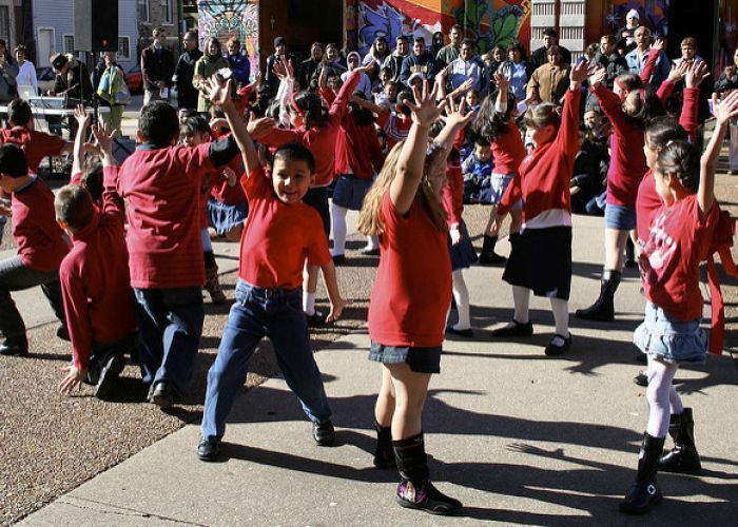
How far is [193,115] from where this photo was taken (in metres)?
7.53

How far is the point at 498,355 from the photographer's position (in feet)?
20.4

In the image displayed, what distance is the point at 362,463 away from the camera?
453 centimetres

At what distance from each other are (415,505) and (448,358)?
2.24 meters

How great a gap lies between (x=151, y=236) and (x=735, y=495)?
10.4 feet

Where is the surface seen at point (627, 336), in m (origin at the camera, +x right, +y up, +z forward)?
(1.84, -0.52, 6.63)

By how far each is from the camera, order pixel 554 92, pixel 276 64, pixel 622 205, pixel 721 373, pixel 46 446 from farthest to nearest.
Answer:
pixel 554 92 → pixel 276 64 → pixel 622 205 → pixel 721 373 → pixel 46 446

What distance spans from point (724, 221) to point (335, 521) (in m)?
2.14

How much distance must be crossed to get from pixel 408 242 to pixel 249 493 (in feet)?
4.45

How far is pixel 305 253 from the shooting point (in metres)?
4.56

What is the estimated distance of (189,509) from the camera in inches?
158

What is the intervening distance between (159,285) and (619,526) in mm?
2684

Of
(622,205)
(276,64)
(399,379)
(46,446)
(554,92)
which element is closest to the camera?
(399,379)

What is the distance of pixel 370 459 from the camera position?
15.0ft

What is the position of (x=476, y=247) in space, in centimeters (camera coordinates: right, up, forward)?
(112, 17, 974)

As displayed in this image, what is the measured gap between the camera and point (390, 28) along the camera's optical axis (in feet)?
72.3

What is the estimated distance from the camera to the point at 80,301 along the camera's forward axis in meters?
5.37

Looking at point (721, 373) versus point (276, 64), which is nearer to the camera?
point (721, 373)

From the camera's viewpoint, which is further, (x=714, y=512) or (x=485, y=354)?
(x=485, y=354)

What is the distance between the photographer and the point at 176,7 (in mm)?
48969

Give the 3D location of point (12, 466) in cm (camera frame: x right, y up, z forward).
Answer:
(-171, -97, 447)

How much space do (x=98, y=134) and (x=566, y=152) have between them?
2.92m

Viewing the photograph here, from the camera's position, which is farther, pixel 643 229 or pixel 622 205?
pixel 622 205
